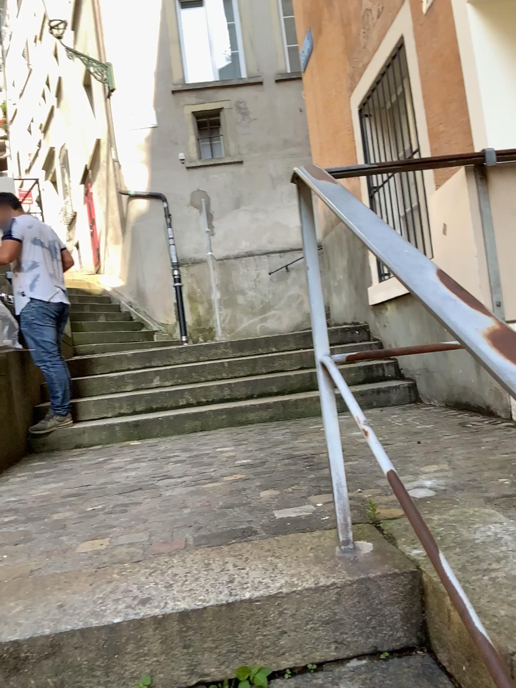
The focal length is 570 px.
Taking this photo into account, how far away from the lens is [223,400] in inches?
166

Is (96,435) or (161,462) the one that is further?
(96,435)

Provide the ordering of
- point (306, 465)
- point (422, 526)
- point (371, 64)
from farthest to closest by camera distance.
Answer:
point (371, 64) > point (306, 465) > point (422, 526)

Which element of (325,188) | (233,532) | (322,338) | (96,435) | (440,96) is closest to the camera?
(325,188)

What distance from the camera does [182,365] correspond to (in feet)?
15.5

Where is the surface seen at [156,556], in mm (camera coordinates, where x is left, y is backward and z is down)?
(260, -1442, 539)

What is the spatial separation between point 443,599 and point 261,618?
0.47 m

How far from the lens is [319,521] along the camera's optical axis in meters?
1.57

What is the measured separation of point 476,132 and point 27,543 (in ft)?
8.39

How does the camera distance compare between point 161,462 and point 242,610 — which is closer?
point 242,610

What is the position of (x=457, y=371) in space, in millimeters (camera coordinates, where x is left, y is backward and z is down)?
(-1143, -3311, 167)

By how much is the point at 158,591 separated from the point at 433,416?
88.9 inches

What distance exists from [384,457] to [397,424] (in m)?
1.60

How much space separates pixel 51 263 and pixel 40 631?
310 cm

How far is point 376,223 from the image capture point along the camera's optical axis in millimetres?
875

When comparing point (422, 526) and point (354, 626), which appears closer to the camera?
point (422, 526)

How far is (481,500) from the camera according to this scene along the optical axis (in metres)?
1.59

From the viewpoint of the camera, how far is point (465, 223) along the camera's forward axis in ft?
4.83

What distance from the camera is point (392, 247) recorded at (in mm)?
755

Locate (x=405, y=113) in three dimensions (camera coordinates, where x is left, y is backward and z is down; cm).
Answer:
(-96, -373, -149)

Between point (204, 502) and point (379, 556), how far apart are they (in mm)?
791

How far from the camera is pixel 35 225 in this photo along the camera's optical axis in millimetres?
3912

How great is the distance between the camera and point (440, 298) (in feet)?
2.12
